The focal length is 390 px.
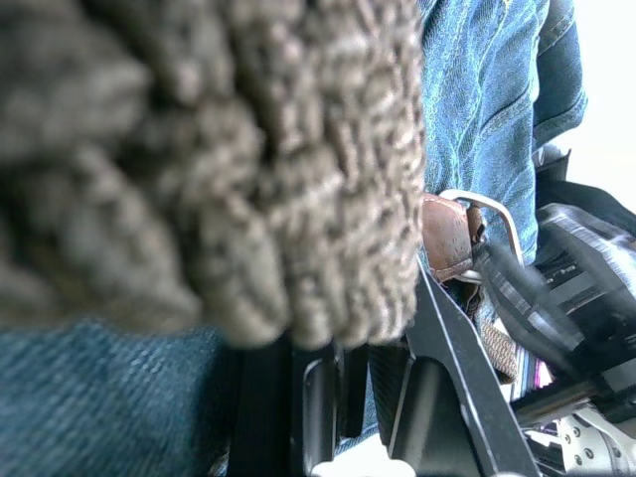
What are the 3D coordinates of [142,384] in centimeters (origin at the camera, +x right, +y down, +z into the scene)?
(-2.8, 2.3, 6.1)

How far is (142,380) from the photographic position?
2.41 inches

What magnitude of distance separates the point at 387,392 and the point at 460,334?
1.7cm

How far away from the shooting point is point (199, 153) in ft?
0.145

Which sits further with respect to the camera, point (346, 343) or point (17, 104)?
point (346, 343)

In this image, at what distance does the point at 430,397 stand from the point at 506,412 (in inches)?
0.43

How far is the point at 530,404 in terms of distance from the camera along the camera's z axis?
143mm

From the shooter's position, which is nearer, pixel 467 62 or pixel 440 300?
pixel 440 300

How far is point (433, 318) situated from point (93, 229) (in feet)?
0.170

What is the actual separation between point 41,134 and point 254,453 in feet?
0.155

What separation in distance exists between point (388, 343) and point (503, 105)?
0.191m

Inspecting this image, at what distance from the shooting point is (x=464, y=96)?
6.25 inches

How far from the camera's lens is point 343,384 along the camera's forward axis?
70mm

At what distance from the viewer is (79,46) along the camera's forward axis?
3.9 centimetres

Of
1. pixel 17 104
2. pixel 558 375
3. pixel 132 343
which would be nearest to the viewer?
pixel 17 104

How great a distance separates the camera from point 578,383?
0.443ft

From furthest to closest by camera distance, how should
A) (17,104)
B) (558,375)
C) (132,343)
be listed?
1. (558,375)
2. (132,343)
3. (17,104)

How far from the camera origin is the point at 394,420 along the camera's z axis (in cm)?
6.8

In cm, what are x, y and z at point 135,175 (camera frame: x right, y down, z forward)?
(-2.1, -0.7, 4.4)

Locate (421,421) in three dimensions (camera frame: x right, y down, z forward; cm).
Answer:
(1.7, 3.0, 6.3)

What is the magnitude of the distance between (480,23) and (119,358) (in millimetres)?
178

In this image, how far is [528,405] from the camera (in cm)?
14.3
